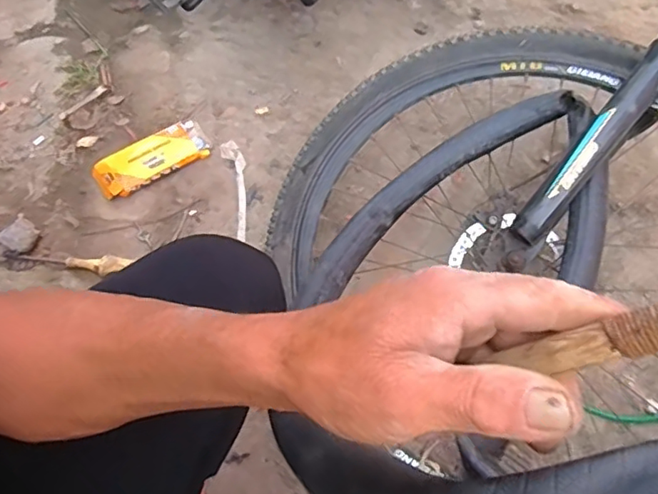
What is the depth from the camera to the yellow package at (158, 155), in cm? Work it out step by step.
Edges: (97, 185), (203, 134)
Real size across the line of sight ≈ 19.1 cm
Apparent size = √((203 − 97)² + (185 − 134)²) = 118 px
Focal length ≈ 560 px
Distance from the camera = focal length × real size ÷ apparent size = 560 × 19.1 ÷ 118 = 90.6 cm
